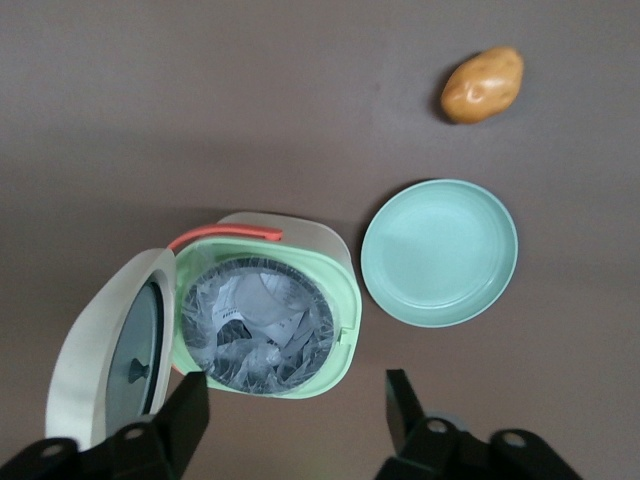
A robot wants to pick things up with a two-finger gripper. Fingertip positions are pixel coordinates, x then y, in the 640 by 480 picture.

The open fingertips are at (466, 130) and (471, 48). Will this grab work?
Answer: Yes

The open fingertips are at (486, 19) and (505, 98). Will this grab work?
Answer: No

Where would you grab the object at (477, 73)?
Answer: [[465, 51], [493, 124]]

